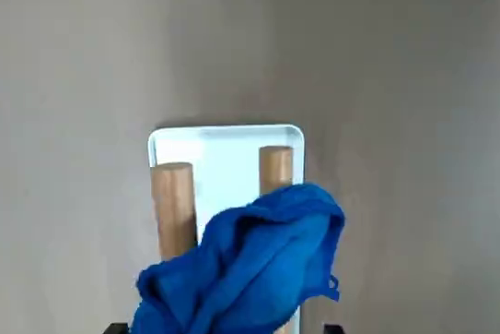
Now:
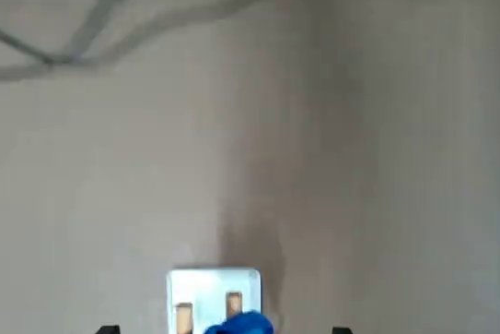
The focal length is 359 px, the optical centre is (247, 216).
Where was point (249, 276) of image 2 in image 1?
[286, 134]
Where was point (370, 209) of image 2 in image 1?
out of view
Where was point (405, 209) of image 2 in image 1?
out of view
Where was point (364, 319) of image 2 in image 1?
[464, 204]
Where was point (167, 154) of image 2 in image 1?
out of view
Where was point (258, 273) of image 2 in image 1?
[300, 131]
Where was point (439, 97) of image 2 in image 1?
out of view
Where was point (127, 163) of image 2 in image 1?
out of view
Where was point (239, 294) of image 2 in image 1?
[286, 152]
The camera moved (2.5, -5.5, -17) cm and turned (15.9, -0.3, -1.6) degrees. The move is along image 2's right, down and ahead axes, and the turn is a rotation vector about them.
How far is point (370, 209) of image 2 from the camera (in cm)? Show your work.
Same point in image 1: out of view, so can't triangulate
Depth by eye ≈ 42.3 cm
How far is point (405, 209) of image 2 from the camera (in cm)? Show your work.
Same point in image 1: out of view, so can't triangulate
Depth by eye ≈ 42.3 cm
